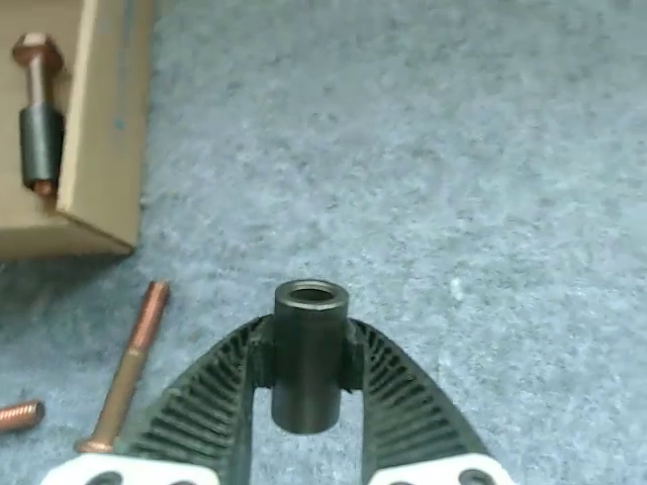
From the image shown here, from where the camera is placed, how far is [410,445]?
0.08m

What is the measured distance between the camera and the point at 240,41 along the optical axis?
0.741 ft

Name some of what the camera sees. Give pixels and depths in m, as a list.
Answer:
- dark sleeve (308, 354): 0.112 m

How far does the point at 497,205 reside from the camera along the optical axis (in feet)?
0.67

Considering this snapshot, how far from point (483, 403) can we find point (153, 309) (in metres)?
0.14

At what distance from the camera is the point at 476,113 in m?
0.21

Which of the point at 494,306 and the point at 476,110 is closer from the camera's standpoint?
the point at 494,306

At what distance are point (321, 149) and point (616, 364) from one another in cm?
15.5

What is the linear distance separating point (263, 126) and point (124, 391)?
12.9cm

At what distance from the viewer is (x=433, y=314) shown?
194 millimetres

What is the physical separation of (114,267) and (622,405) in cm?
22.2

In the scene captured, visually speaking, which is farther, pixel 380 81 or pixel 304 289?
pixel 380 81

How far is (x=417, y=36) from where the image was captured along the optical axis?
0.22m

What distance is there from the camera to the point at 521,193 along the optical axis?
205 millimetres

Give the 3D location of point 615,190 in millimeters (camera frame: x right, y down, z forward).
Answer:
(125, -23, 204)

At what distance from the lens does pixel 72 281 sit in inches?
7.98

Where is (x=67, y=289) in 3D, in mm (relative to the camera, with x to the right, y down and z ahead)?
(-118, 21, 202)

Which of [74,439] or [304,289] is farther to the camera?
[74,439]
